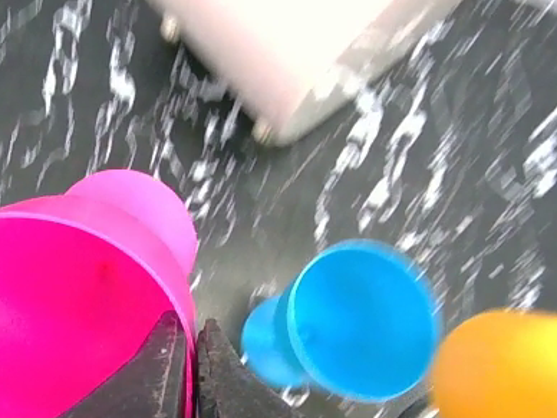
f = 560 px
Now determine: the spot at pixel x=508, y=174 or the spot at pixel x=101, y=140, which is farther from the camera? spot at pixel x=508, y=174
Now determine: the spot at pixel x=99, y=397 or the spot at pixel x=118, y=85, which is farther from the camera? spot at pixel x=118, y=85
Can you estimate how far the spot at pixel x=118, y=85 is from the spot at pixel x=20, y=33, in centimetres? 9.9
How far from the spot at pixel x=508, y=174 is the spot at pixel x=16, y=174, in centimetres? 43.6
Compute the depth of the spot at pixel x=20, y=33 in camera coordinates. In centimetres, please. 48.2
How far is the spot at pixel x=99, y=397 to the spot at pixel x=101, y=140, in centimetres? 41.6
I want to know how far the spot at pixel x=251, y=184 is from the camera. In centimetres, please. 48.9
